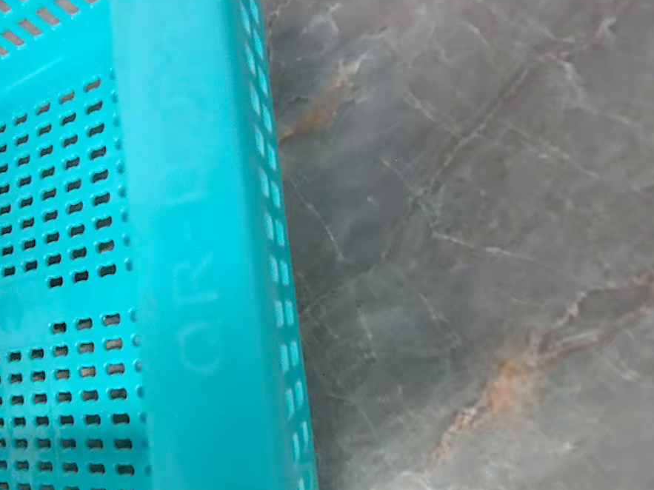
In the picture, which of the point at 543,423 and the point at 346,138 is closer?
the point at 543,423

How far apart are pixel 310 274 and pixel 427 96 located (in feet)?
0.212

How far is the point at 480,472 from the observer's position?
152 mm

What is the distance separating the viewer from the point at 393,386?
161mm

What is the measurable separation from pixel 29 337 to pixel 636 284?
8.07 inches

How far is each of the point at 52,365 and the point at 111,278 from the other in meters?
0.043

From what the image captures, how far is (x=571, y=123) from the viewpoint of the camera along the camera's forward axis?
0.509 ft

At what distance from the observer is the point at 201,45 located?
2.38 inches

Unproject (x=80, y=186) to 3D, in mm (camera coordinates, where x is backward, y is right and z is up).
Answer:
(-181, -96, 21)

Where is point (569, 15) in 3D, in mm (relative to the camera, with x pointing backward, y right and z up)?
(-158, 66, 60)

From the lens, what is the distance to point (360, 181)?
0.171 meters

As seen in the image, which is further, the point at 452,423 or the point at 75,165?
the point at 75,165

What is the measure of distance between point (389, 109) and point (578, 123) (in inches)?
2.09

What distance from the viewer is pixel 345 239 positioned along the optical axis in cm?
17.1

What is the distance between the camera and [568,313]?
0.150 meters

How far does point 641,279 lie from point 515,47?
0.070 meters

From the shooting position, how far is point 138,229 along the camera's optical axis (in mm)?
60

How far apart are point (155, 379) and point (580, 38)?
0.151 m

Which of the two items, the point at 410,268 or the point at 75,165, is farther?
the point at 75,165

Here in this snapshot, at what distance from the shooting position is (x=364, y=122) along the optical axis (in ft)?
0.566

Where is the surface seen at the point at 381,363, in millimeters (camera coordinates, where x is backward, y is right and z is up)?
(-163, 16, -36)
